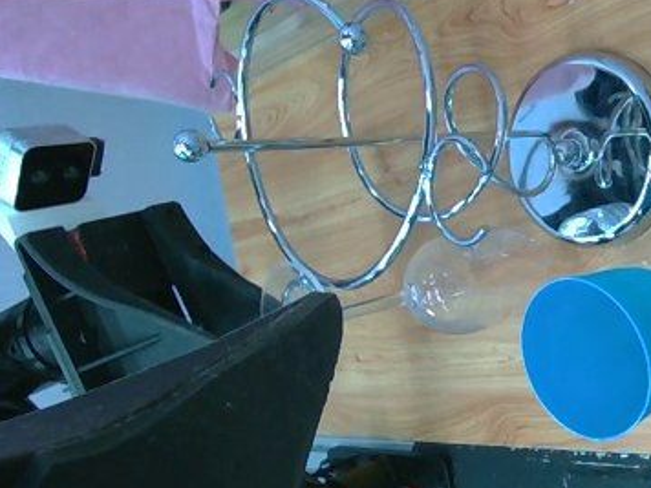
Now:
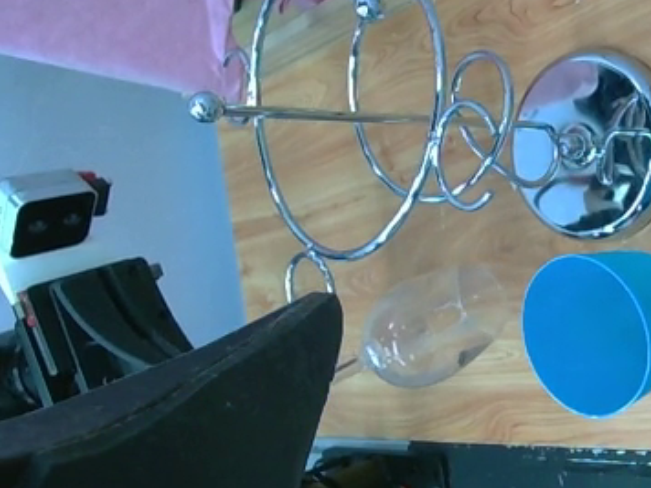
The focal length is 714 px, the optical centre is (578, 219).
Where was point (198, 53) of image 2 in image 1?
[186, 64]
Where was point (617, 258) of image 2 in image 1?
[615, 278]
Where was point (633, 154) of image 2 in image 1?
[632, 153]
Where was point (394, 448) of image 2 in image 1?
[399, 448]
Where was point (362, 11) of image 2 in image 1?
[347, 44]
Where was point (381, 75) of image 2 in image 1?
[375, 75]
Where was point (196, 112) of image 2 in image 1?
[180, 151]
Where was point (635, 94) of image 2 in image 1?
[631, 94]
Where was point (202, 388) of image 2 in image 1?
on the gripper
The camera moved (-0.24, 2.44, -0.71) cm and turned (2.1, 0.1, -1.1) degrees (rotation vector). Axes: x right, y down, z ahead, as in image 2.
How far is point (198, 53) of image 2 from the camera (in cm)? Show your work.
Match in image 1: (186, 64)
Lens distortion: small
Corrected for the turn = (186, 64) rotated by (-2.1, -0.1, 1.1) degrees = (190, 84)
Parallax in y = 84 - 53 = 31 px
Pixels from centre = 84 - 219 = -135 px
Depth = (focal length · move down - pixels from centre · move ahead) / parallax = (714 · 2.44 - (-135) · (-0.71)) / 31 = (1742.16 - 95.85) / 31 = 1646.31 / 31 = 53.1 cm
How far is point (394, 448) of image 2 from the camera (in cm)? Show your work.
Match in image 1: (399, 448)
Lens distortion: small
Corrected for the turn = (399, 448) rotated by (-2.1, -0.1, 1.1) degrees = (391, 474)
Parallax in y = 474 - 448 = 26 px
Pixels from centre = 474 - 219 = 255 px
Depth = (focal length · move down - pixels from centre · move ahead) / parallax = (714 · 2.44 - 255 · (-0.71)) / 26 = (1742.16 - (-181.05)) / 26 = 1923.21 / 26 = 74.0 cm
